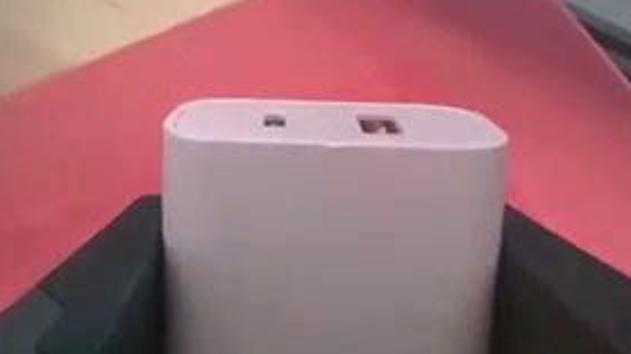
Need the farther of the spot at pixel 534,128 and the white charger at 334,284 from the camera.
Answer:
the spot at pixel 534,128
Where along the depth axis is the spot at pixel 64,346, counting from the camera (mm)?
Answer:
62 millimeters
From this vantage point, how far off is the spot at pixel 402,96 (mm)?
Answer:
284 millimeters
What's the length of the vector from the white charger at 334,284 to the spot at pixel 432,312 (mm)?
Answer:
12 millimeters
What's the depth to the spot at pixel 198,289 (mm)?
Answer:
87 millimeters
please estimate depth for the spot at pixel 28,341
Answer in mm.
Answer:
63 millimeters
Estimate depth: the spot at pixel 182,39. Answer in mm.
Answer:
217 millimeters
